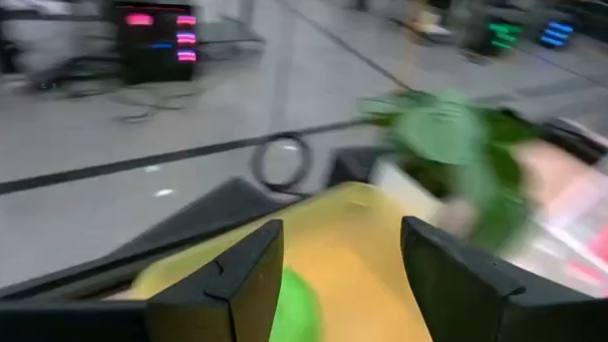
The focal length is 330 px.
(1) i need the depth for the apple seen at 290,309
Solution: 16.8 cm
(2) How much larger is the depth of pixel 299,191 than that of pixel 464,273?
Solution: 152.4 cm
(3) Pixel 339,77 vs pixel 65,81: how much deeper into the scene is the first?
Solution: 78.3 cm
(4) Let me know the depth of pixel 371,316.
Solution: 24.1 cm
(5) Can you tell how far pixel 603,167 is from the camera?
Solution: 50.8 cm
(6) Give the 3D distance separating pixel 371,316 and pixel 464,273.
Solution: 19.4 cm
